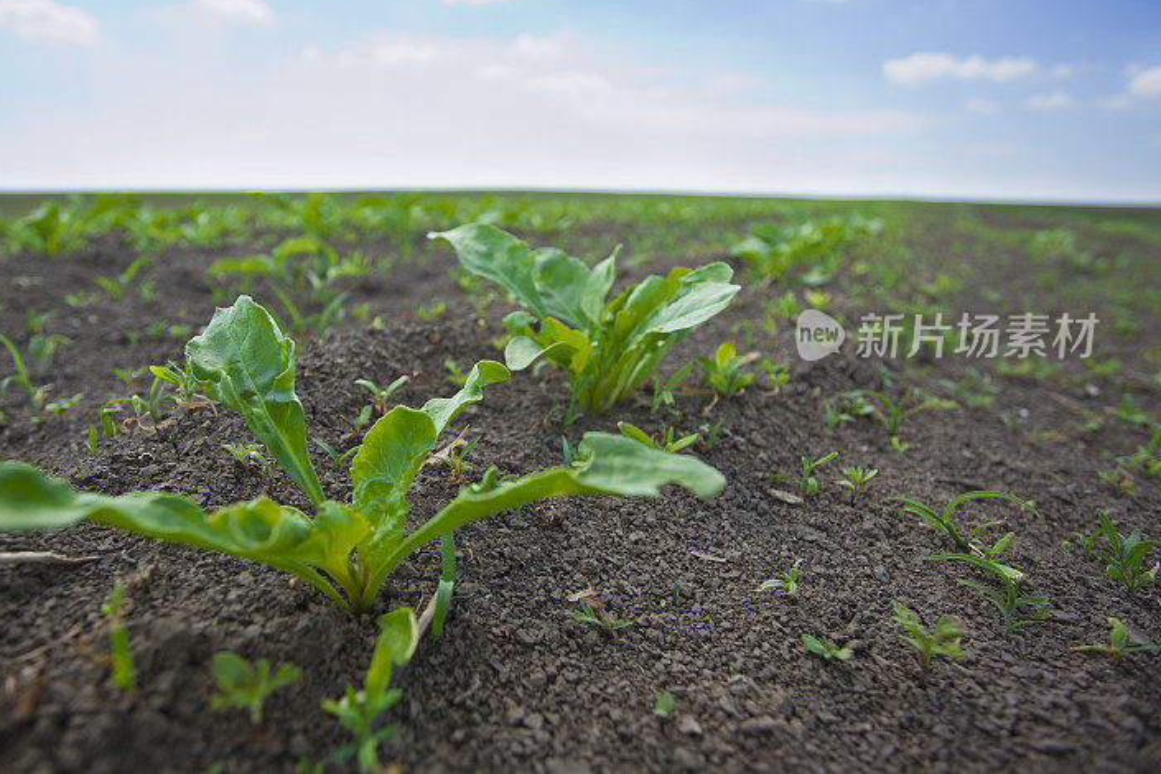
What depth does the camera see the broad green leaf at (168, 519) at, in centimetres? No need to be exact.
21 centimetres

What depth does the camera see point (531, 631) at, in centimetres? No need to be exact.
26 centimetres

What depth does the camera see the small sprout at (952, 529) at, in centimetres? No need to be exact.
31 centimetres

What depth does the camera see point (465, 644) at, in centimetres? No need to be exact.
25 centimetres

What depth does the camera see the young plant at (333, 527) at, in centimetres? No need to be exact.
21 centimetres

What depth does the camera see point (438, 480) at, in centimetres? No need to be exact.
31 centimetres

